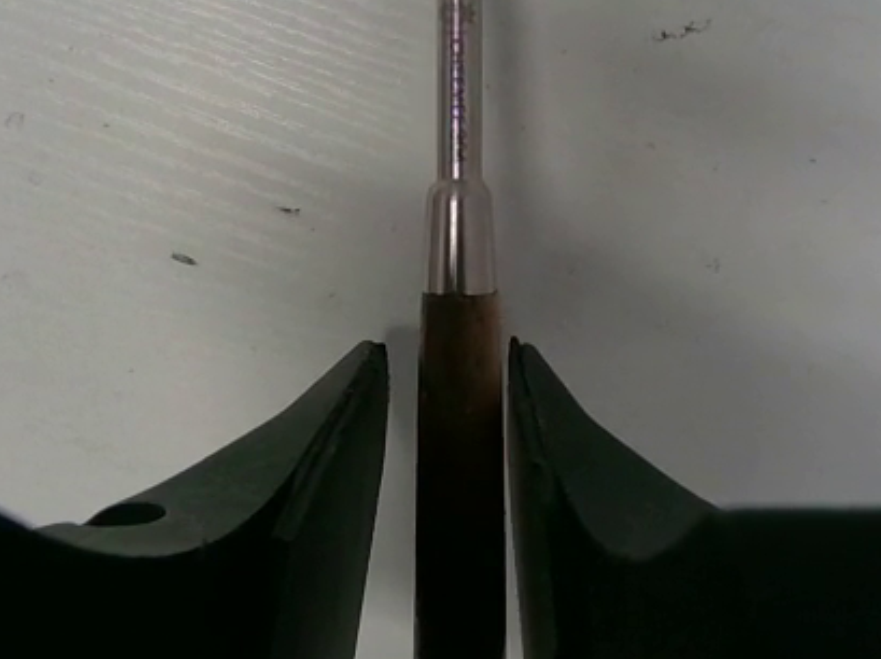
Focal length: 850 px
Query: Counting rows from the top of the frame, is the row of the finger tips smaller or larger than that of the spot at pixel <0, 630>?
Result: smaller
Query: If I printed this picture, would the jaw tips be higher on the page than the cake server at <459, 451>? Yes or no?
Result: yes
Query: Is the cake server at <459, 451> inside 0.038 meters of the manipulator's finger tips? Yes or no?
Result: yes
